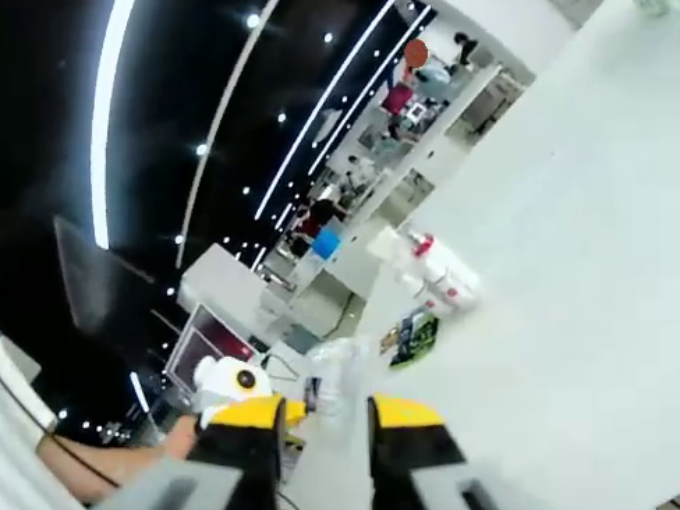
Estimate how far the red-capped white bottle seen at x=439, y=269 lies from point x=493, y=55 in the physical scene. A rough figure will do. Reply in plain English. ~2.8 meters
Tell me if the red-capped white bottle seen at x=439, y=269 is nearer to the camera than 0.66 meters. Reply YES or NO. YES
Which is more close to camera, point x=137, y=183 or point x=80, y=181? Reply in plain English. Point x=80, y=181 sits closer.
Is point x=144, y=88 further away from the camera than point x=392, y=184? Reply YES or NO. NO
